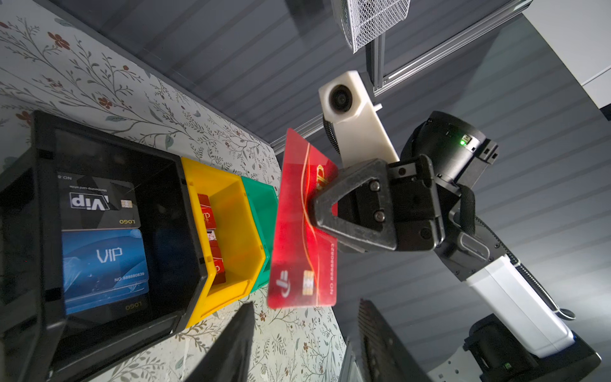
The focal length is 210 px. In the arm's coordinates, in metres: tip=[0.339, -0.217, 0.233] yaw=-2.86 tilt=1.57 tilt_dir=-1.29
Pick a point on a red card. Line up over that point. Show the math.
Red card: pixel (304, 263)
Spot straight below the gripper: (305, 312)
Gap right in the image ≈ -0.011 m
Gap up in the image ≈ 0.015 m
Image right, in the arm's axes = (cos(yaw), sin(yaw)) = (cos(-2.86), sin(-2.86)) = (-0.961, -0.278)
Image up, in the arm's axes = (-sin(yaw), cos(yaw)) = (0.278, -0.961)
Move = gap right × image right + gap up × image up = -0.011 × (-0.961, -0.278) + 0.015 × (0.278, -0.961) = (0.015, -0.011) m
Goal = tip + move = (0.339, -0.217) + (0.015, -0.011) = (0.354, -0.228) m
Length of the move = √(0.015² + (-0.011)²) = 0.019 m
Lined up before moving (within 0.02 m)? 0.019 < 0.02, so yes
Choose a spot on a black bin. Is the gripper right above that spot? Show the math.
Black bin: pixel (56, 345)
Spot straight below the gripper: (305, 312)
Gap right in the image ≈ -0.037 m
Gap up in the image ≈ 0.011 m (measured parallel to the ground, though from here the point appears below the landing spot)
Image right, in the arm's axes = (cos(yaw), sin(yaw)) = (cos(-2.86), sin(-2.86)) = (-0.961, -0.278)
Image up, in the arm's axes = (-sin(yaw), cos(yaw)) = (0.278, -0.961)
Move = gap right × image right + gap up × image up = -0.037 × (-0.961, -0.278) + 0.011 × (0.278, -0.961) = (0.039, 0.000) m
Goal = tip + move = (0.339, -0.217) + (0.039, 0.000) = (0.378, -0.217) m
Length of the move = √(0.039² + 0.000²) = 0.039 m
Lined up (within 0.02 m)? 0.039 ≥ 0.02, so no
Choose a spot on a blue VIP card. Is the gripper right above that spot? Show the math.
Blue VIP card: pixel (105, 259)
Spot straight below the gripper: (305, 312)
Gap right in the image ≈ -0.048 m
Gap up in the image ≈ 0.091 m
Image right, in the arm's axes = (cos(yaw), sin(yaw)) = (cos(-2.86), sin(-2.86)) = (-0.961, -0.278)
Image up, in the arm's axes = (-sin(yaw), cos(yaw)) = (0.278, -0.961)
Move = gap right × image right + gap up × image up = -0.048 × (-0.961, -0.278) + 0.091 × (0.278, -0.961) = (0.071, -0.074) m
Goal = tip + move = (0.339, -0.217) + (0.071, -0.074) = (0.410, -0.291) m
Length of the move = √(0.071² + (-0.074)²) = 0.103 m
Lined up (within 0.02 m)? 0.103 ≥ 0.02, so no
